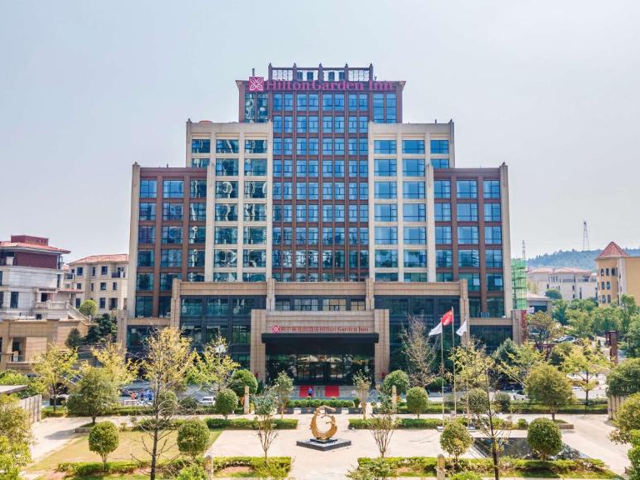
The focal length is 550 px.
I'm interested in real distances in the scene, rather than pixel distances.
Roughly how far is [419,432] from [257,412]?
11050mm

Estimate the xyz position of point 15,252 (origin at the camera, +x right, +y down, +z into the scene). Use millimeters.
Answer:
(-36211, 1524, 66049)

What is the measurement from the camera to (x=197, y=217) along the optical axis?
68.3m

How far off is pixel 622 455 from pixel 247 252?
47.6 metres

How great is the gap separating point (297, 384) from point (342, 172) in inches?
1085

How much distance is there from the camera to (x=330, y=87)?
237 ft

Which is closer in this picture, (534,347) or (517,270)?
(534,347)

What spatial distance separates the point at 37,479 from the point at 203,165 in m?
49.9

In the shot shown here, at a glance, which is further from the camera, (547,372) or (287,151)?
(287,151)

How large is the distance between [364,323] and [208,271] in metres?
22.4

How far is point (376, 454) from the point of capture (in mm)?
29104

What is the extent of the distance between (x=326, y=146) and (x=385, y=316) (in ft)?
84.2

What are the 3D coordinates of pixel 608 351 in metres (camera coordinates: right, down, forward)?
(34.16, 13.15, 64.27)

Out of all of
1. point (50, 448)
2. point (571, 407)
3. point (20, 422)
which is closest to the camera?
point (20, 422)

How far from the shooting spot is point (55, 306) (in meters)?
67.5

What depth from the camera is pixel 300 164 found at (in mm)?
69999

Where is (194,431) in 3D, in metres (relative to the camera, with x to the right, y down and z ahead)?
(-5.98, 9.13, 26.35)

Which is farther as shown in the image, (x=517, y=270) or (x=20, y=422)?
(x=517, y=270)

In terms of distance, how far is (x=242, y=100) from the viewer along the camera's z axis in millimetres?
74221

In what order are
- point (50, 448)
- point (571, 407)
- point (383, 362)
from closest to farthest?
point (50, 448)
point (571, 407)
point (383, 362)

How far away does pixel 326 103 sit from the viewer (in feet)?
235

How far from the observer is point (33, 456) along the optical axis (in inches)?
1160

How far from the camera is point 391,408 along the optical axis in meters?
32.8
